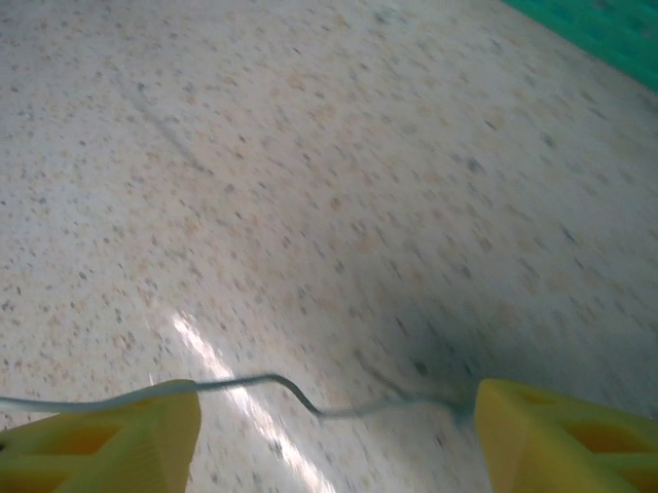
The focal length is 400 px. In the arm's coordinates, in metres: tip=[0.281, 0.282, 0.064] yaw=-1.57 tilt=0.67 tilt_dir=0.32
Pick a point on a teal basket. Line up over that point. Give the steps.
Teal basket: pixel (615, 30)
Spot straight below the gripper: (372, 372)
Gap right in the picture ≈ 0.078 m
Gap up in the picture ≈ 0.098 m
Picture right, in the arm's axes = (cos(yaw), sin(yaw)) = (cos(-1.57), sin(-1.57)) = (0.001, -1.000)
Picture up, in the arm's axes = (-sin(yaw), cos(yaw)) = (1.000, 0.001)
Move = gap right × picture right + gap up × picture up = 0.078 × (0.001, -1.000) + 0.098 × (1.000, 0.001) = (0.098, -0.078) m
New position = tip + move = (0.281, 0.282) + (0.098, -0.078) = (0.379, 0.204) m
Length of the move = √(0.098² + (-0.078)²) = 0.125 m
Already lined up (within 0.02 m)? 0.125 ≥ 0.02, so no
